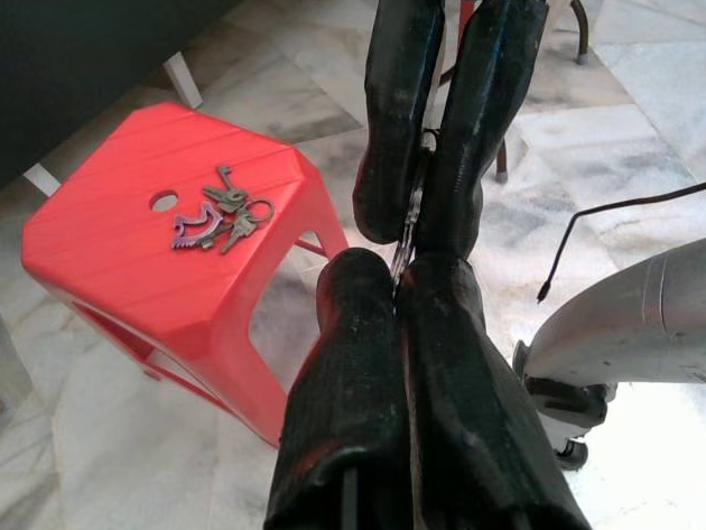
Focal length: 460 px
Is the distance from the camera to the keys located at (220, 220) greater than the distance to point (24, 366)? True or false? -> False
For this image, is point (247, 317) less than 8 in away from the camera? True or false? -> False
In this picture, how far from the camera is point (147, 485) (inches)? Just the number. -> 31.7
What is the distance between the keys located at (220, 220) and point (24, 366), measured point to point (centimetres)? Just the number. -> 74.8
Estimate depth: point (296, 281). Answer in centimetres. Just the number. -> 94.9
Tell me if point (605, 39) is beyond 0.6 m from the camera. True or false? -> True
